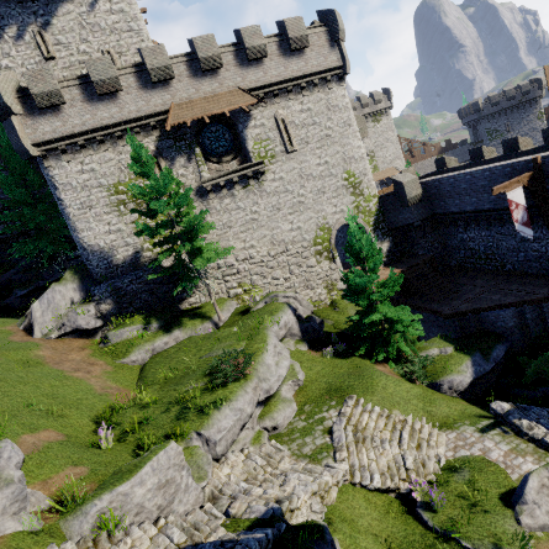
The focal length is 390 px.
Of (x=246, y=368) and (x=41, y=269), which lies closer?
(x=246, y=368)

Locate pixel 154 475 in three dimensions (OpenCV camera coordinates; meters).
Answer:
(-3.05, 5.19, 10.67)

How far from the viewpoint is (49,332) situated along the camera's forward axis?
22433mm

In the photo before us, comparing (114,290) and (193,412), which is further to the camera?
(114,290)

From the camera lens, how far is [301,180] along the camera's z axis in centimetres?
2668

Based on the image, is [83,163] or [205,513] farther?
[83,163]

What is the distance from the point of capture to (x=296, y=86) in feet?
85.3

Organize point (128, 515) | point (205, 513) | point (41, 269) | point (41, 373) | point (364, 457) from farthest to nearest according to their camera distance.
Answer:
1. point (41, 269)
2. point (41, 373)
3. point (364, 457)
4. point (205, 513)
5. point (128, 515)

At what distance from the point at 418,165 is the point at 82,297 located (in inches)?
2409

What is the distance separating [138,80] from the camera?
2296 centimetres

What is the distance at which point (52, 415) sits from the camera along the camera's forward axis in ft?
47.5

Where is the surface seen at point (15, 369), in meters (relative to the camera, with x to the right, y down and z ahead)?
(-10.72, 3.93, 17.57)

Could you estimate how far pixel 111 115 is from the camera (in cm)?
2274

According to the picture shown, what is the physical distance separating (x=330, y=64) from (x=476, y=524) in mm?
26222

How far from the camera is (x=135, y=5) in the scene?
27.8 meters

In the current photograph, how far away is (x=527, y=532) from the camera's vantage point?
10587 millimetres

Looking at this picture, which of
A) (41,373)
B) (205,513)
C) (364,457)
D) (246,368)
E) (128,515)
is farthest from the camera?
(41,373)

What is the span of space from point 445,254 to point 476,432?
1786 centimetres

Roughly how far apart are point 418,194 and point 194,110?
1604 cm

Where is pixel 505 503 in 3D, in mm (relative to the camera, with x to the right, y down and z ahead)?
(6821, 6743, 11291)

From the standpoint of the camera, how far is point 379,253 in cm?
2013

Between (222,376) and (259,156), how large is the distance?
610 inches

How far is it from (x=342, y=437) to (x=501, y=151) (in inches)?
2734
